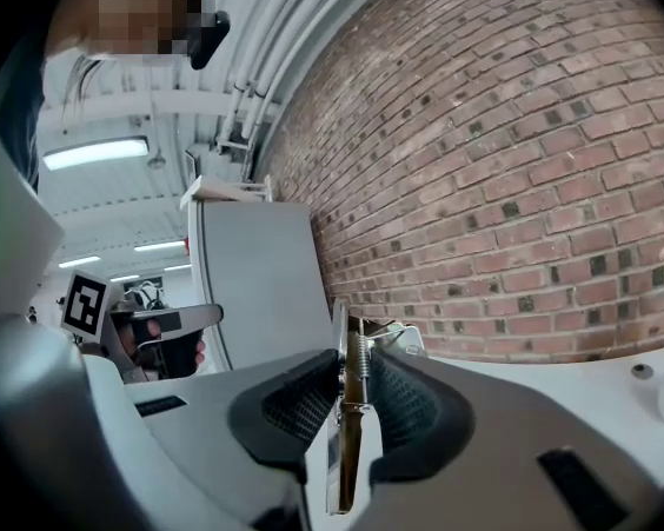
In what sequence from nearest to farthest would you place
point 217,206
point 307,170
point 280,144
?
point 217,206
point 307,170
point 280,144

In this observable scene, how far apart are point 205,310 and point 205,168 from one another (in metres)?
2.542

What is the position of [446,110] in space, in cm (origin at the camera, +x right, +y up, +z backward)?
(33.5, 47.3, -36.4)

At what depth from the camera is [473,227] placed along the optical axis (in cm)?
38.9

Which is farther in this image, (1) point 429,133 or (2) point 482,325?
(1) point 429,133

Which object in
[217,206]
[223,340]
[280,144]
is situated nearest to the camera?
[223,340]

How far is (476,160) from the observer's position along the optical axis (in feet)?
1.131

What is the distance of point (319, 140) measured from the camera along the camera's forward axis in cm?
90.9

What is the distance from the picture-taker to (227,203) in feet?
2.373

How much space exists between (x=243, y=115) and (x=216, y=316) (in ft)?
6.207

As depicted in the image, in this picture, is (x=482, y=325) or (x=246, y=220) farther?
(x=246, y=220)

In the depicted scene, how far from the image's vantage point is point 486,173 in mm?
331

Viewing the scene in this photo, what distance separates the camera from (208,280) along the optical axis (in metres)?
0.641

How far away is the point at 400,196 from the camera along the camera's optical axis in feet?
1.843

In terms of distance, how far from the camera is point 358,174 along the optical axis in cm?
71.0

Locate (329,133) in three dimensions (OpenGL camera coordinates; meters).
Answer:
(-0.031, 0.710, -0.831)

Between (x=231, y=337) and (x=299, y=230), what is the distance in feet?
1.905

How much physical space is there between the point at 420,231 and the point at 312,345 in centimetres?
69.9

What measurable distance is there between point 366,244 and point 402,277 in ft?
0.682

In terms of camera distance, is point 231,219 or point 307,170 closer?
point 231,219

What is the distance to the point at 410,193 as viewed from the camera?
0.534 meters

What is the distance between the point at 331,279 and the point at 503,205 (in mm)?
830

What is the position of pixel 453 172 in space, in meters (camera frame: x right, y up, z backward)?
(0.344, 0.268, -0.404)
